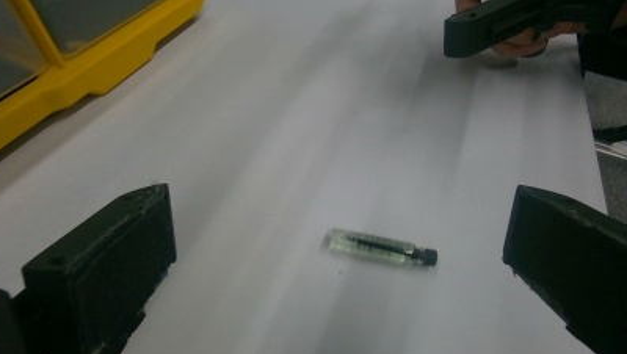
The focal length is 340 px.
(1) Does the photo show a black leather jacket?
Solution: Nope.
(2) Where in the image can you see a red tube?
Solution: Not in frame.
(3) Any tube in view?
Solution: Yep.
